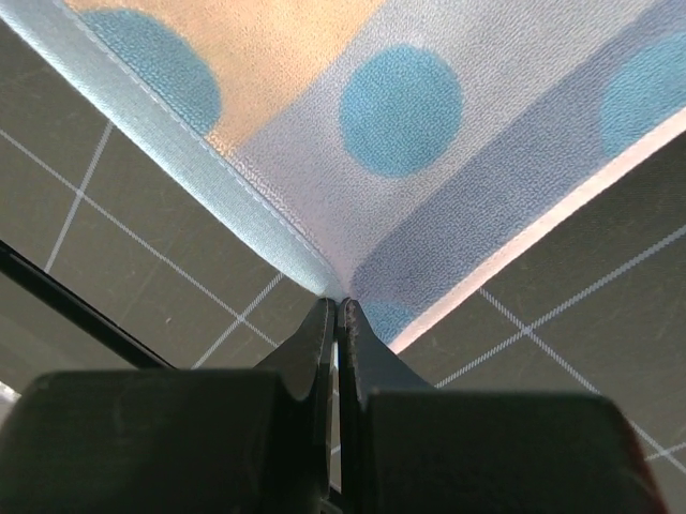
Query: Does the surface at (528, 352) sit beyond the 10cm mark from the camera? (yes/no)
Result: Yes.
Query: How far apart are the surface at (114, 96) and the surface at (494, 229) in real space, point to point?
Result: ~13.4cm.
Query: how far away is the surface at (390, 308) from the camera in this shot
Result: ~15.4cm.
